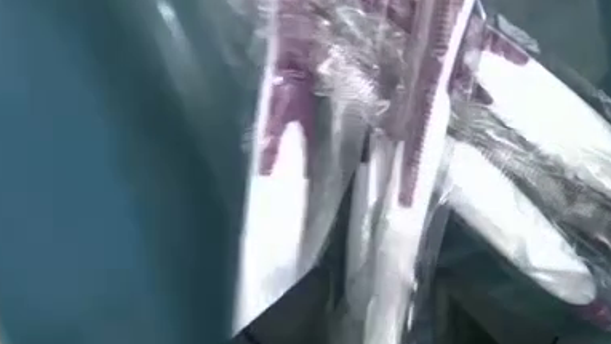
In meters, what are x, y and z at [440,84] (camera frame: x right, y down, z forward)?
(0.026, -0.017, 0.099)

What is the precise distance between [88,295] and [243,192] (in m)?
0.055

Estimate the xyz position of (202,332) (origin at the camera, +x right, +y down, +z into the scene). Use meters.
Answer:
(-0.024, 0.038, 0.122)

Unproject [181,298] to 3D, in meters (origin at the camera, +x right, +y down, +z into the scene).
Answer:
(-0.029, 0.029, 0.120)

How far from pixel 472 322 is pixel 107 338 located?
6.9 cm

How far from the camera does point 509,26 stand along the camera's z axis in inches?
4.53

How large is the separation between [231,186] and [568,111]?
0.089m

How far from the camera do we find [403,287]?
0.340 ft

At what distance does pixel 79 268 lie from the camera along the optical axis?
0.101 metres

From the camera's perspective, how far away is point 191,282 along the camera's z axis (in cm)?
12.5

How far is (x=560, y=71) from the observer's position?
0.373 ft

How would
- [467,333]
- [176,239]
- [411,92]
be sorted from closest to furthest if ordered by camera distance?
[467,333] → [411,92] → [176,239]

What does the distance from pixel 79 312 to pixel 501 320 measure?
0.248 ft

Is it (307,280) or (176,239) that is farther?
(176,239)

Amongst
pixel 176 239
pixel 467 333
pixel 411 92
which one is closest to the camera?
pixel 467 333

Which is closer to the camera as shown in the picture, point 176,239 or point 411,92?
point 411,92

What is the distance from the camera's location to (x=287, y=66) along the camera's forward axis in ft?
0.343

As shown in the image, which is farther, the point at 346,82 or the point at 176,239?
the point at 176,239

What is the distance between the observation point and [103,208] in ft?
0.363

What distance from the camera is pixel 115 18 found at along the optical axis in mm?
131

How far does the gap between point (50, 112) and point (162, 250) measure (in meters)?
0.038

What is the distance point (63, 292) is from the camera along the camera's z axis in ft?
0.318

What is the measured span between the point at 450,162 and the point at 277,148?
0.118 ft
